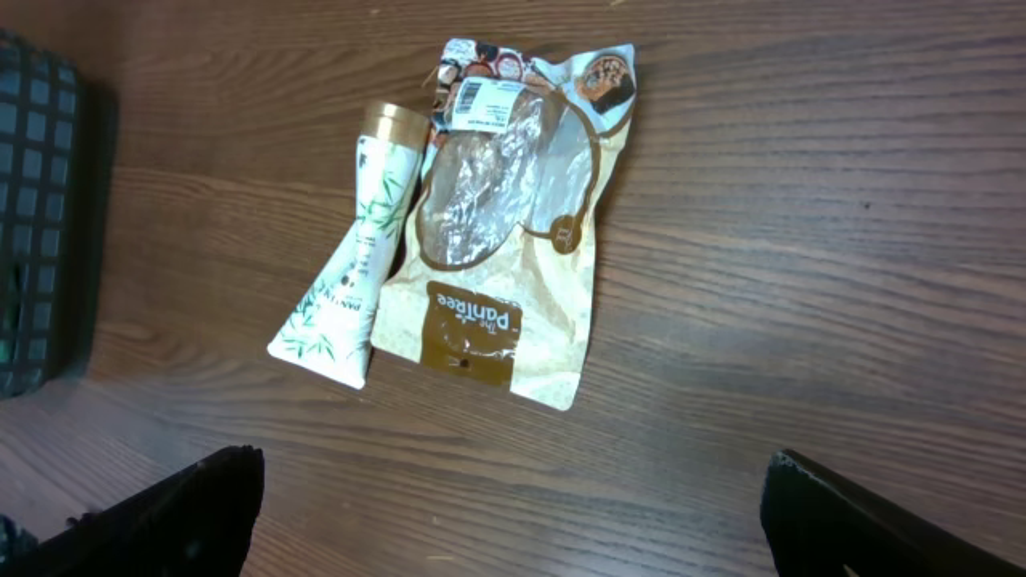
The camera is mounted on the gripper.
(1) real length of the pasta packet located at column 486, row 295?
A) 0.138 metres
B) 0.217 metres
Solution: B
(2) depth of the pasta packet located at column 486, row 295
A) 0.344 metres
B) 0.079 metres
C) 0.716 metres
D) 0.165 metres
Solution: A
